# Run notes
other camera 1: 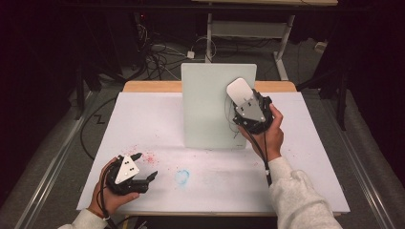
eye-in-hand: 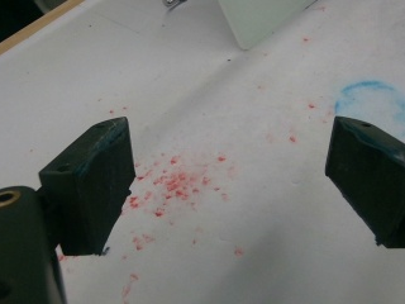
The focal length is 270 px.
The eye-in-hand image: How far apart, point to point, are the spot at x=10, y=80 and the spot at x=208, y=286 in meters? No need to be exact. Roughly 0.31 meters.
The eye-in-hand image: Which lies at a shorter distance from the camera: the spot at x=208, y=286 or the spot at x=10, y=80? The spot at x=208, y=286.
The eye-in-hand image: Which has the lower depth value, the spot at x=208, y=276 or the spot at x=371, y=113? The spot at x=208, y=276.
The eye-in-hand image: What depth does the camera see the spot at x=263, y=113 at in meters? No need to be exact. Roughly 0.19 meters.
